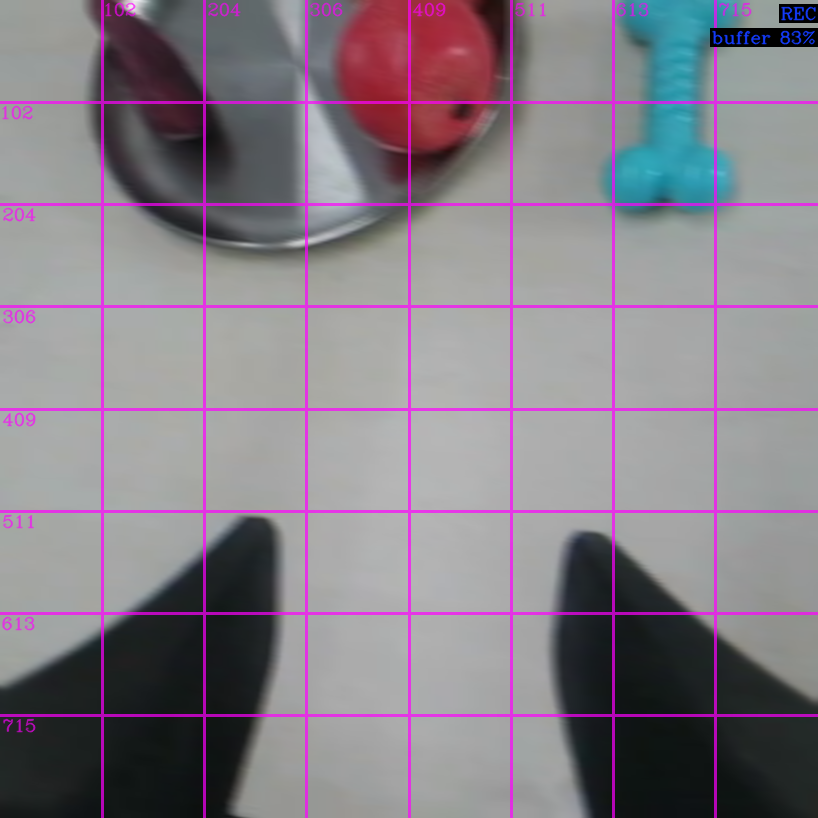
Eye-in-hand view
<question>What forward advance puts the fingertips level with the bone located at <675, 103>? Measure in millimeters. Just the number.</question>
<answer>334</answer>
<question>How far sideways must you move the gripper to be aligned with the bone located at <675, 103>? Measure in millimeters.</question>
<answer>right: 137</answer>
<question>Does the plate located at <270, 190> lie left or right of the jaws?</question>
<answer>left</answer>
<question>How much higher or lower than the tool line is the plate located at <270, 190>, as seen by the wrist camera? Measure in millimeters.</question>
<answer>up: 5</answer>
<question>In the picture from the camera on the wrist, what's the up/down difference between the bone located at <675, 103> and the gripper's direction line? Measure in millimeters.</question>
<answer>up: 54</answer>
